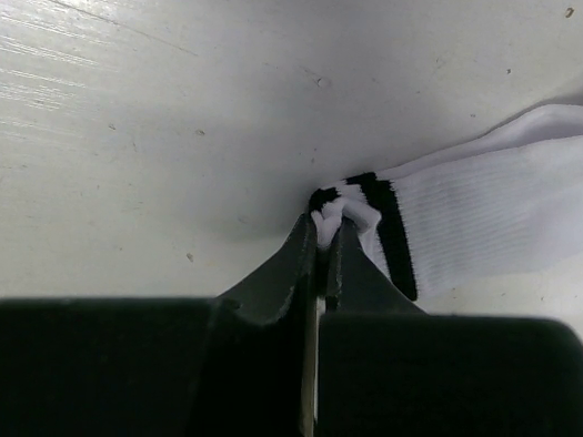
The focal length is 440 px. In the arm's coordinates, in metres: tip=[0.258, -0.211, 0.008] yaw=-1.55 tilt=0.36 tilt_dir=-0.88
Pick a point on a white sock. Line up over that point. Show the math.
White sock: at (564, 179)
Going straight down, the gripper lands at: (327, 217)
Gap right in the image ≈ 0.086 m
Gap up in the image ≈ 0.008 m
Image right, in the arm's axes = (cos(yaw), sin(yaw)) = (cos(-1.55), sin(-1.55)) = (0.021, -1.000)
Image up, in the arm's axes = (-sin(yaw), cos(yaw)) = (1.000, 0.021)
Move = gap right · image right + gap up · image up = 0.086 · (0.021, -1.000) + 0.008 · (1.000, 0.021) = (0.010, -0.086) m
New position = tip + move = (0.258, -0.211) + (0.010, -0.086) = (0.268, -0.297) m
Length of the move = √(0.010² + (-0.086)²) = 0.087 m
Lined up before moving (within 0.02 m)? 0.087 ≥ 0.02, so no
